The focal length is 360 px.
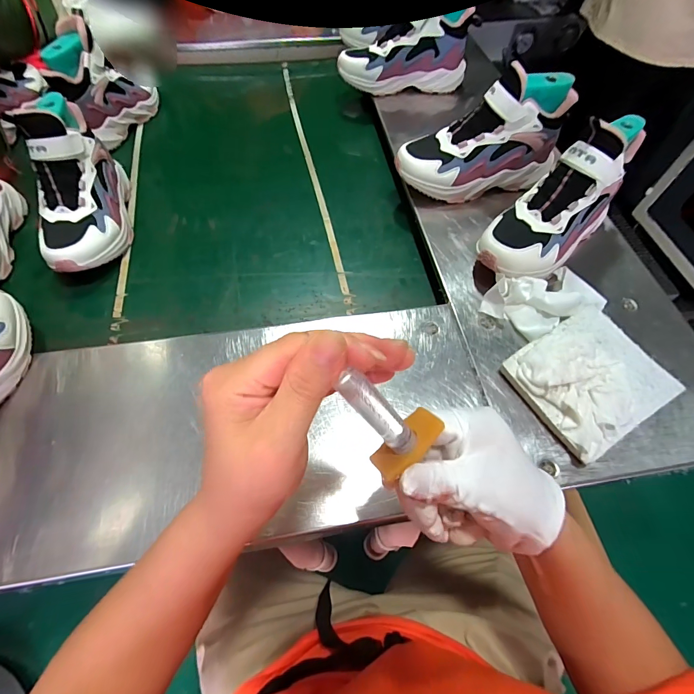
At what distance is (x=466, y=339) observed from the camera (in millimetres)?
444

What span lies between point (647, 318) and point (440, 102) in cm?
58.7

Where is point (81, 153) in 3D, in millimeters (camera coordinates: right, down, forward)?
(-364, -266, 495)

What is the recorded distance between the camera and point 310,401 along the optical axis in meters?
0.17

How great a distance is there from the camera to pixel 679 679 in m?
0.25

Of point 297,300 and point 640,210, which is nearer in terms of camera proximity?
point 297,300

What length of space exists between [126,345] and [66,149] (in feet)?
0.94

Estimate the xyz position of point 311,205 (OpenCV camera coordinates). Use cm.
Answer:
(-5.9, -23.9, 60.7)

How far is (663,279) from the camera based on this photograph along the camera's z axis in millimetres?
1471

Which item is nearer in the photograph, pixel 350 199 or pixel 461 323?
pixel 461 323

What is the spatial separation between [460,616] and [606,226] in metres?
0.57

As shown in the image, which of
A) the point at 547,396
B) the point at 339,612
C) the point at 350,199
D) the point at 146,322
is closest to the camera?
the point at 547,396

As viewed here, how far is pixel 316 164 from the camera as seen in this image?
66.2cm

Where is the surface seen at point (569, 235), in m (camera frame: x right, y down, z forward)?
(0.283, -0.142, 0.458)

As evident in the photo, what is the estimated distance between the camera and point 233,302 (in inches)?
20.09

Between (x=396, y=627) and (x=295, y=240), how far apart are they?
51.0 cm

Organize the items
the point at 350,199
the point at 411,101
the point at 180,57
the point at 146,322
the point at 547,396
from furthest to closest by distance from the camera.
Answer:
the point at 180,57 > the point at 411,101 > the point at 350,199 > the point at 146,322 > the point at 547,396

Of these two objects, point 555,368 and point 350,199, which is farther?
point 350,199

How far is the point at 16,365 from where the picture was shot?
1.304 feet

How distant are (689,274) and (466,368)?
1592 millimetres

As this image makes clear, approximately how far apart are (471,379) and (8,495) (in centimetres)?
51.8

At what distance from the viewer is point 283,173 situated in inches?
25.51

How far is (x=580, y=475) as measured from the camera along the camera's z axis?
363 mm
